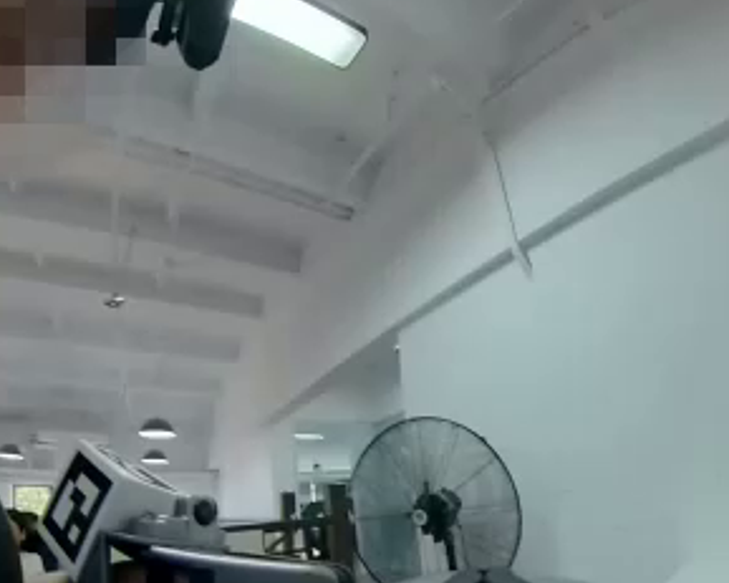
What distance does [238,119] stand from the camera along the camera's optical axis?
249.3cm

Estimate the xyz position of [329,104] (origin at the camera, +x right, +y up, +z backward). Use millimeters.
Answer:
(-256, 1147, -2395)

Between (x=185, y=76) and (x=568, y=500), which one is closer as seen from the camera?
(x=568, y=500)

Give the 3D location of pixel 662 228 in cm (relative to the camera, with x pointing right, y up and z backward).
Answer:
(97.4, 26.2, -103.9)

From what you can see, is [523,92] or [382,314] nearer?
[523,92]

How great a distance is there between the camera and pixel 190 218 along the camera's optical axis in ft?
10.86

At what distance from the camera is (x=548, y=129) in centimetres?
155.1

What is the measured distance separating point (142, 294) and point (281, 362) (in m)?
1.50

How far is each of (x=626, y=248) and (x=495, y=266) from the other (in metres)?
0.62

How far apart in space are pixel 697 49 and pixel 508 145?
3.071 feet

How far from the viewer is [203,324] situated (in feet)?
15.12

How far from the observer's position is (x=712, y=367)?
782 mm

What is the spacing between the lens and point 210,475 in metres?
5.24

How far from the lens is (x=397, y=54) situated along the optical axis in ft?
6.74

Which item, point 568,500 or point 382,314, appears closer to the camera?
point 568,500

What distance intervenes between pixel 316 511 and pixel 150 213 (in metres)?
2.69

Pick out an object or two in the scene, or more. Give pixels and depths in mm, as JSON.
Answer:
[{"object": "fan", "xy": [435, 506], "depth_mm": 1280}]

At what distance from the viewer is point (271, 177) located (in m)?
2.69
